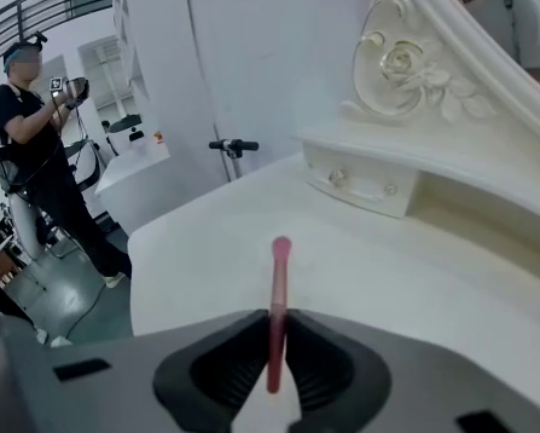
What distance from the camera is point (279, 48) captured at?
0.357m

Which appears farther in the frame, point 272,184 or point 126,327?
point 126,327

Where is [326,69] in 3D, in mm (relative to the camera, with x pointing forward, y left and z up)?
(302, -112, 299)

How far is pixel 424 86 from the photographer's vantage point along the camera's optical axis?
0.173 m

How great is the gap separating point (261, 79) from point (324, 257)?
20.40 inches

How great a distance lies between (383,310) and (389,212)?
13.2 centimetres

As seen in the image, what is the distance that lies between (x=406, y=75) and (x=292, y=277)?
30.7 centimetres

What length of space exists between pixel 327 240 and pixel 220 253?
12.9cm

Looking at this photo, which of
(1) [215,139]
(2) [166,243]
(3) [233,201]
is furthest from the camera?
(1) [215,139]

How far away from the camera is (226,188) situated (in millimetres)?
354

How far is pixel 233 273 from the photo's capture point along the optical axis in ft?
0.616

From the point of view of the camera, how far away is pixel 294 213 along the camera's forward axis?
0.839ft

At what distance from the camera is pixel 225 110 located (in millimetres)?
676

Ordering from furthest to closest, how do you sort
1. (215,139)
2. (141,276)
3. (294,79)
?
(215,139), (294,79), (141,276)

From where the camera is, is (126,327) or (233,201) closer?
(233,201)

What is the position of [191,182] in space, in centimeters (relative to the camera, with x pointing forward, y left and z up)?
(87.3, 39.3, 17.2)

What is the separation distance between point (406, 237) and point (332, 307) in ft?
0.419

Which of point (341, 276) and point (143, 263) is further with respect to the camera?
point (143, 263)

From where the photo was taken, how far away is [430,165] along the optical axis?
0.140 m

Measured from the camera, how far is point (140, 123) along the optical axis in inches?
66.71

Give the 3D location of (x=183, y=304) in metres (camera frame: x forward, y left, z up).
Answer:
(0.165, 0.088, -0.087)

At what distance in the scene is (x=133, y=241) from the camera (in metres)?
0.267

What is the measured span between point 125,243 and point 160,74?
1693 millimetres
